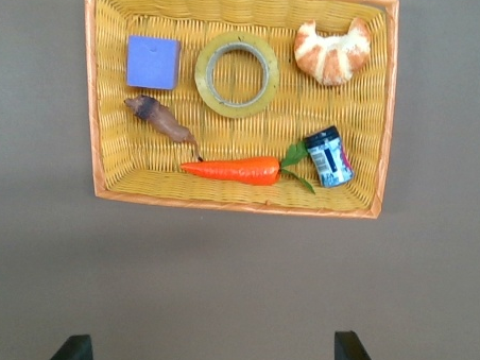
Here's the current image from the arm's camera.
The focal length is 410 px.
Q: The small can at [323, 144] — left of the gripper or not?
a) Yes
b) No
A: b
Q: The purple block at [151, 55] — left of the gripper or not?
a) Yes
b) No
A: a
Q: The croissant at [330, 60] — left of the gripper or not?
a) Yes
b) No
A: b
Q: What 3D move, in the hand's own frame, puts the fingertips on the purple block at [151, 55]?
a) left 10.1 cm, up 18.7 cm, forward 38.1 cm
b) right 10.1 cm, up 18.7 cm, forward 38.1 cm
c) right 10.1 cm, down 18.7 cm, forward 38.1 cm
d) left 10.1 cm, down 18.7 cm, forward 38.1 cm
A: a
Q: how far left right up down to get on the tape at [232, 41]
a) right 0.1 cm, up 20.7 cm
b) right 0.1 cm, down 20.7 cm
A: a
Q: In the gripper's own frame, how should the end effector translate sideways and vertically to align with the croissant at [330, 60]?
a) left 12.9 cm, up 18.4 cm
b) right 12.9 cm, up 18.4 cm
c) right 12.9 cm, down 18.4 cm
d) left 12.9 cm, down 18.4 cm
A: b
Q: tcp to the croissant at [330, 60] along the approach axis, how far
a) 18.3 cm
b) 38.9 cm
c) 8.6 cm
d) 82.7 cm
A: b
